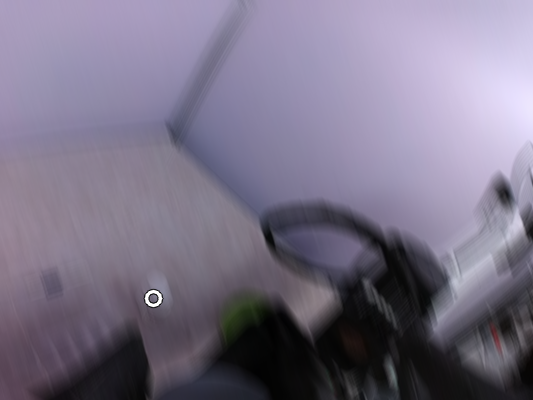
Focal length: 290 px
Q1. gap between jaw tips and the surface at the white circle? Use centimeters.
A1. approx 30.4 cm

